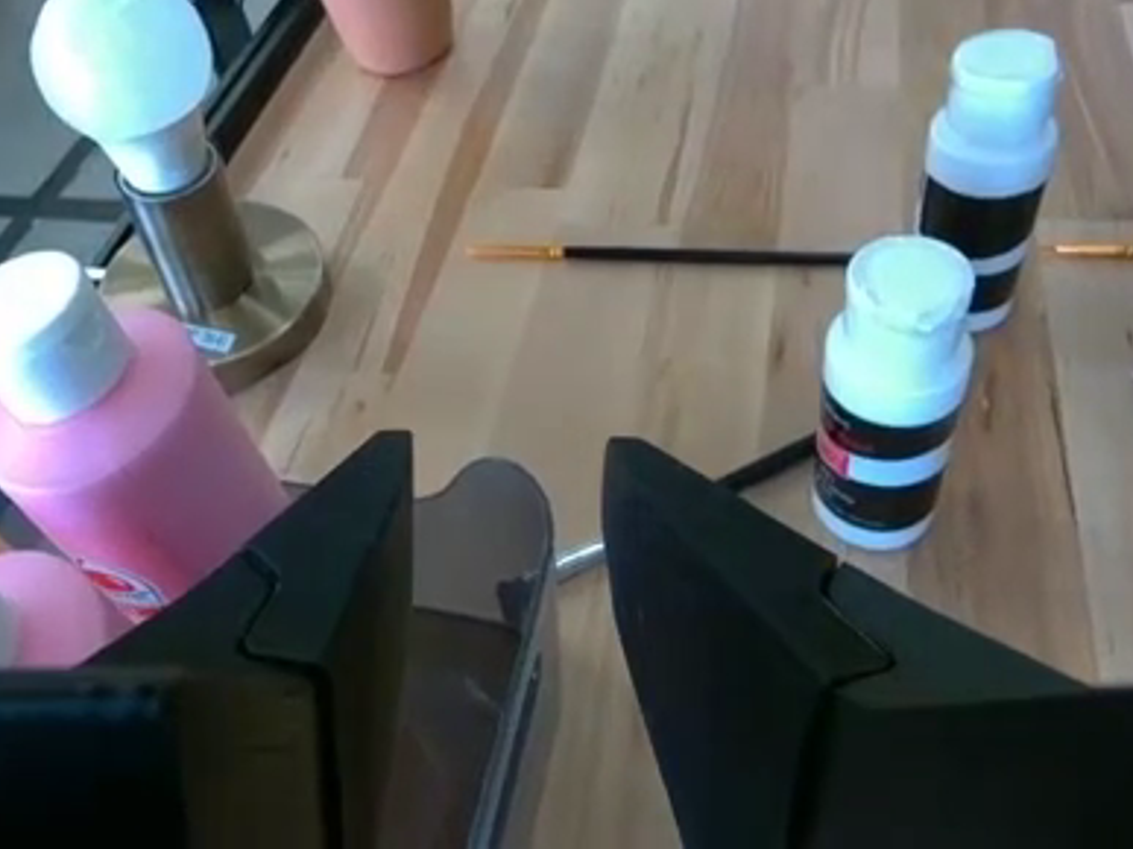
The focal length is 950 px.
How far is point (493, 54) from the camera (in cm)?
51.1
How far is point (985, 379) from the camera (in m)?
0.305
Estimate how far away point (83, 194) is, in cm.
211.5
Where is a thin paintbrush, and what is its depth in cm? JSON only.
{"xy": [613, 253], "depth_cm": 38.2}
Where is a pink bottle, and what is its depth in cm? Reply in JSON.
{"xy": [112, 443], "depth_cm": 18.3}
